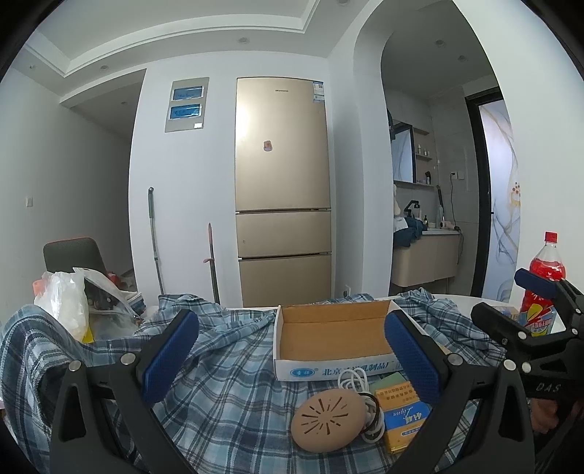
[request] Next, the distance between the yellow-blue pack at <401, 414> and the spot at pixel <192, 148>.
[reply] Approximately 182 cm
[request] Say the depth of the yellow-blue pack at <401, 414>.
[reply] Approximately 16 cm
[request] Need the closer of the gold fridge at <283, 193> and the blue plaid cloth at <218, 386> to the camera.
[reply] The blue plaid cloth
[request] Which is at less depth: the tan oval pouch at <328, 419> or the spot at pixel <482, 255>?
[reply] The tan oval pouch at <328, 419>
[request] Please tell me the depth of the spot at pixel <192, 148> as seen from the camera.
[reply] Approximately 147 cm
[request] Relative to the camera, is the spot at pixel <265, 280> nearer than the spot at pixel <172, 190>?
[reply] Yes
